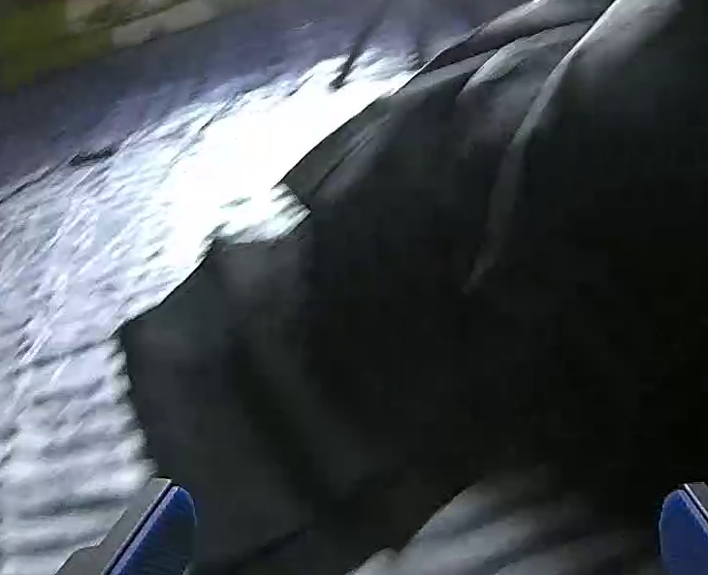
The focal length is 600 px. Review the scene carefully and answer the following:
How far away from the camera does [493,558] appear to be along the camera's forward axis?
208mm

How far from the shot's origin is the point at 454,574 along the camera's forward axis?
207mm

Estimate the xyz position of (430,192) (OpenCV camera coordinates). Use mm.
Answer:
(33, -42, 264)

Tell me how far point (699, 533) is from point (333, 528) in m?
0.175

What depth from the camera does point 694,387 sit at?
198mm

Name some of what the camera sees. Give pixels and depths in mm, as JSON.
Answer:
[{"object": "dark clothes", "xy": [665, 248], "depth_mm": 203}]

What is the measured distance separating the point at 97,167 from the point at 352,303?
481mm

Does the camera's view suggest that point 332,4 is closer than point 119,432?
No

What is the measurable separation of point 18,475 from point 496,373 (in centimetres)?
27.2

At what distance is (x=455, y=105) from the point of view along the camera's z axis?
10.24 inches

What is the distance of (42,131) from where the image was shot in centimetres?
86.2

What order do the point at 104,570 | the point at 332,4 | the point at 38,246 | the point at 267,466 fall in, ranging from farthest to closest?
the point at 332,4, the point at 38,246, the point at 267,466, the point at 104,570

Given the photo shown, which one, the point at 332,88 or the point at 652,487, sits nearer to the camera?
the point at 652,487

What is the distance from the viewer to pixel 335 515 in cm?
23.7

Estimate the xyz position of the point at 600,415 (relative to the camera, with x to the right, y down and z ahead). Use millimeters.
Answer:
(93, 49, 211)

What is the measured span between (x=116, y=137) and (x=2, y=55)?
76.8 centimetres

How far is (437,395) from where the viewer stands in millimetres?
240

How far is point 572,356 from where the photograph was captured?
218 millimetres
